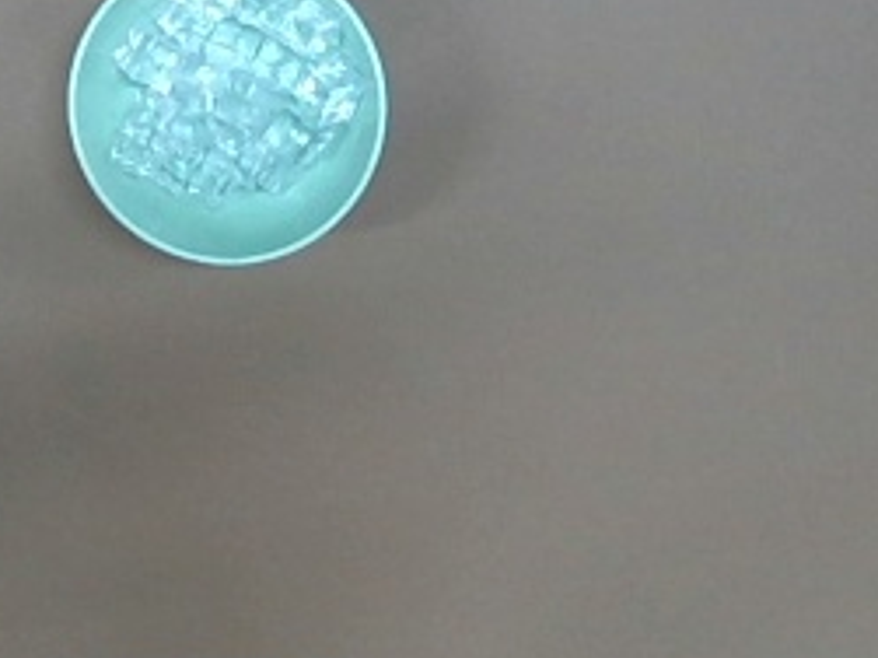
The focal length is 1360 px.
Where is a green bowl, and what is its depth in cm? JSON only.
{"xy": [250, 225], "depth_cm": 60.4}
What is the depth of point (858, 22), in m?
0.597
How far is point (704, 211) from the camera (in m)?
0.620
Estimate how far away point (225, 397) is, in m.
0.655
